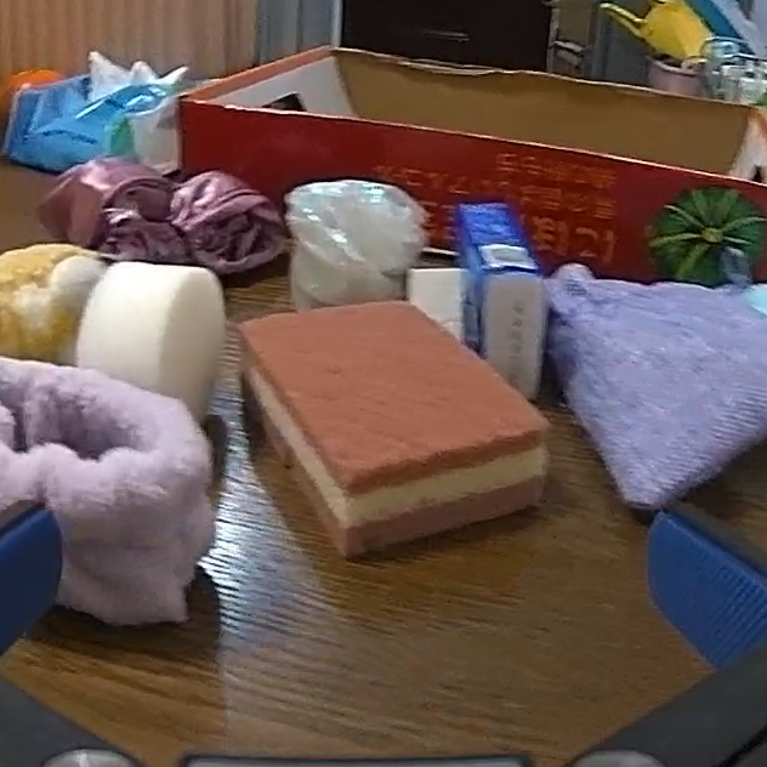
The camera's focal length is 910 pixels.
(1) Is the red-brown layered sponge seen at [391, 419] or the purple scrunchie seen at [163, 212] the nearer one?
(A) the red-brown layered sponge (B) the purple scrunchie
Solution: (A) the red-brown layered sponge
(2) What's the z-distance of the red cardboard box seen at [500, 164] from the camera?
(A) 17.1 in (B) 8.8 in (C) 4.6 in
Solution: (A) 17.1 in
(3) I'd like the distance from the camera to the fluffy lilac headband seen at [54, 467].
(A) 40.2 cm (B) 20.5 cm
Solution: (B) 20.5 cm
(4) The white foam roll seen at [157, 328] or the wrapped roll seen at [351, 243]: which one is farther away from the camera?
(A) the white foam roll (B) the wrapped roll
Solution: (B) the wrapped roll
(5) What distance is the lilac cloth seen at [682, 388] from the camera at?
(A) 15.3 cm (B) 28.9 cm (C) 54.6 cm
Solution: (B) 28.9 cm
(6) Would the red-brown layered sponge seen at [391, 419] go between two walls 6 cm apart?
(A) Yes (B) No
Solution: (B) No
